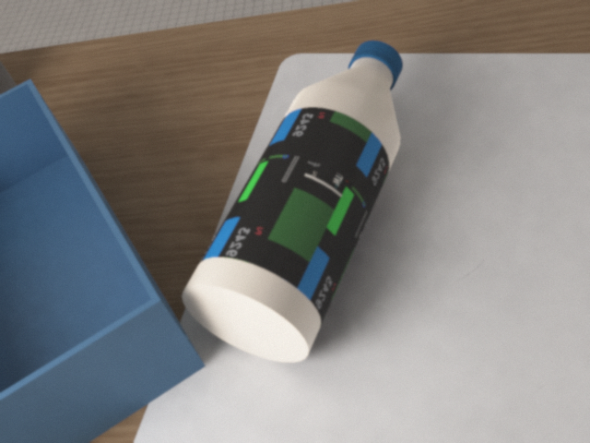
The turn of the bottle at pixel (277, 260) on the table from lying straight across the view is 66 degrees.
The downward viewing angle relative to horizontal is 50 degrees.
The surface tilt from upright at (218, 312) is 0 degrees.
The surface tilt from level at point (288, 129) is 26 degrees.
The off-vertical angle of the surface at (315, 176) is 65 degrees.
